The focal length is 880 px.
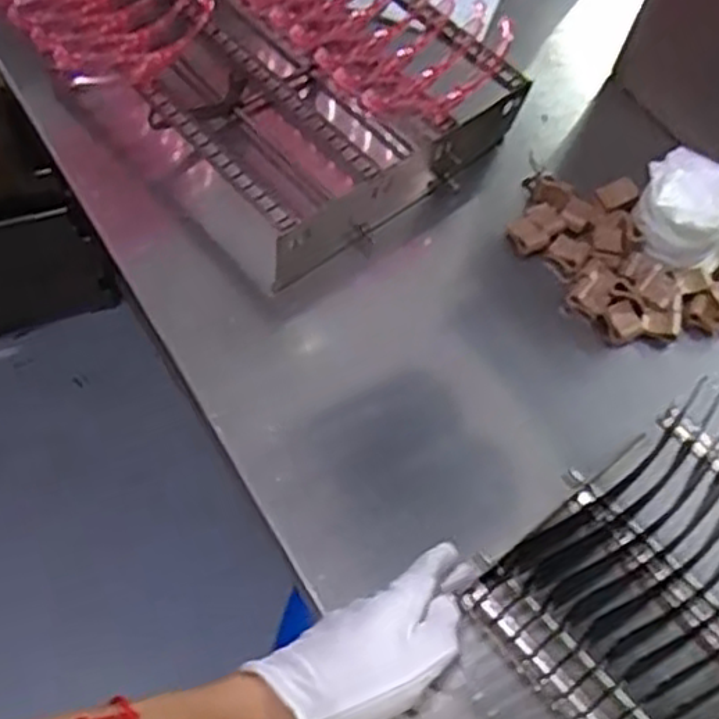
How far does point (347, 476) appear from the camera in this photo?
1.36 meters

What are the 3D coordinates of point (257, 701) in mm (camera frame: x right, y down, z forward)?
(-47, 156, 396)

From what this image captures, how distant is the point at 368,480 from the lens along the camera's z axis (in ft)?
4.43

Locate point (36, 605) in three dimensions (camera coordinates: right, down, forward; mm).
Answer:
(-547, 418, 1440)

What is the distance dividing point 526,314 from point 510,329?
0.03m

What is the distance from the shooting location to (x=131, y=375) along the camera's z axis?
1490mm

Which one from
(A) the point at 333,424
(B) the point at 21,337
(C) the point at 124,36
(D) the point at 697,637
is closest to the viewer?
(D) the point at 697,637

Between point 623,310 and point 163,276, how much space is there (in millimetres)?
846

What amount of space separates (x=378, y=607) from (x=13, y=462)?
1195 mm

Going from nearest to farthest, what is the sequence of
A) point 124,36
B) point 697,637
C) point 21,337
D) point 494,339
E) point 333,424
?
point 697,637, point 124,36, point 494,339, point 333,424, point 21,337

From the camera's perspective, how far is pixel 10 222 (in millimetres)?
1187

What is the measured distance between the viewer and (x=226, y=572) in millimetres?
1463

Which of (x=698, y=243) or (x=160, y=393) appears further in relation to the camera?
(x=160, y=393)

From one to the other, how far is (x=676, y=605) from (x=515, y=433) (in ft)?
2.24

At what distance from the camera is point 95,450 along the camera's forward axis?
149.4 cm

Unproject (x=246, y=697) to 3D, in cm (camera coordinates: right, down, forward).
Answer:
(-5.2, 15.5, 39.6)

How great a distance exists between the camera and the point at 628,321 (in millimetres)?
643

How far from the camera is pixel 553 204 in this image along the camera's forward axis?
69.5cm

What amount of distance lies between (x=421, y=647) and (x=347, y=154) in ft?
1.13

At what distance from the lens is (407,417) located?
1.29 m

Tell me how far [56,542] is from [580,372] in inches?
35.72

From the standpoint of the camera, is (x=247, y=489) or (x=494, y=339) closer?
(x=494, y=339)

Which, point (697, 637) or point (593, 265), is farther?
point (593, 265)
